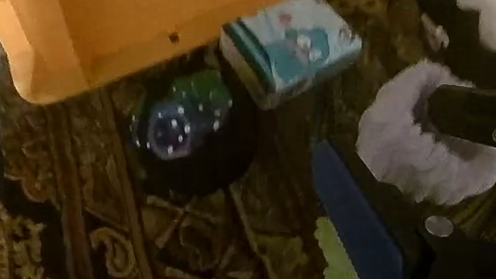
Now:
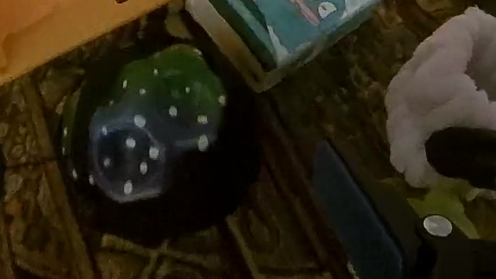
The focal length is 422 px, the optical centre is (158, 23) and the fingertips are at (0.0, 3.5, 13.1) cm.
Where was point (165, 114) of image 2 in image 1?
[196, 109]
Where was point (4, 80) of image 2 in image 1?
[89, 88]
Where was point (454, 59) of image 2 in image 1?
[406, 99]
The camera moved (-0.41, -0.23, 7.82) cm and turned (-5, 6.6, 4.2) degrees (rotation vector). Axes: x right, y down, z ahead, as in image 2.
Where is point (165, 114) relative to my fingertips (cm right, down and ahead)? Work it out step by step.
Match in image 1: (196, 109)
Lens distortion: small
Corrected for the turn = (196, 109) rotated by (5, -6.6, -4.2) degrees = (152, 70)
Parallax in y = 70 - 114 = -44 px
Pixels from centre = 70 - 23 = 47 px
Depth = (focal length * move down - pixels from centre * move ahead) / parallax = (422 * (-0.23) - 47 * 7.82) / (-44) = (-97.06 - 367.54) / (-44) = -464.6 / (-44) = 10.6 cm
Right of the camera = (x - centre x) * depth / focal length = (165 - 158) * 10.6 / 422 = 0.2 cm
Down from the camera = (y - centre y) * depth / focal length = (114 - 23) * 10.6 / 422 = 2.3 cm
Offset = (right, down, depth) - fingertips = (0.2, 2.3, 10.6) - (0.0, 3.5, 13.1) = (0.2, -1.2, -2.5) cm
Between the fingers? maybe
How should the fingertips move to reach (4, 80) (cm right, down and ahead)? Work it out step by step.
Match in image 1: (89, 88)
Lens distortion: too large to triangulate
Depth: about 15.7 cm
Right of the camera: about -6.0 cm
Down from the camera: about 2.2 cm
Offset = (right, down, depth) - fingertips = (-6.0, 2.2, 15.7) - (0.0, 3.5, 13.1) = (-6.0, -1.3, 2.6) cm
Between the fingers? no
